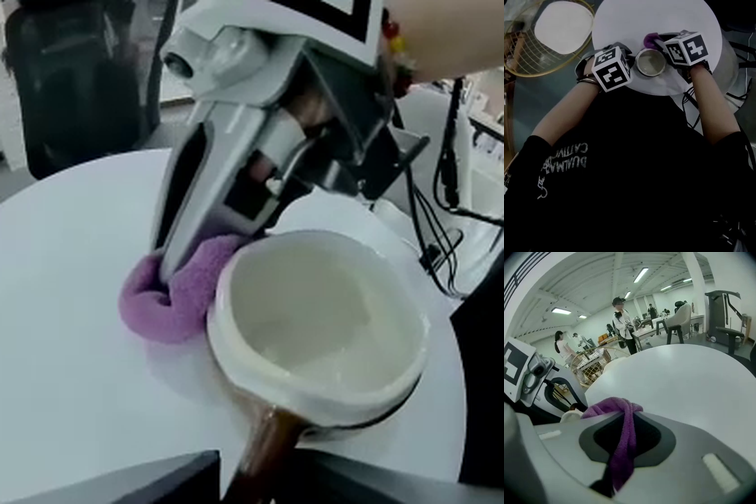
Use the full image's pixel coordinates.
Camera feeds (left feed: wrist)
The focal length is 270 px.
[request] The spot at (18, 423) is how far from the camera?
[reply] 11.1 cm
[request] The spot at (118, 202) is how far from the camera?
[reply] 28.9 cm
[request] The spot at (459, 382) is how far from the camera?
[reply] 16.6 cm
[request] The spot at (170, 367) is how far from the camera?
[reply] 15.8 cm
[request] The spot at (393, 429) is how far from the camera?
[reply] 13.7 cm
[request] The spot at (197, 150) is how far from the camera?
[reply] 15.3 cm
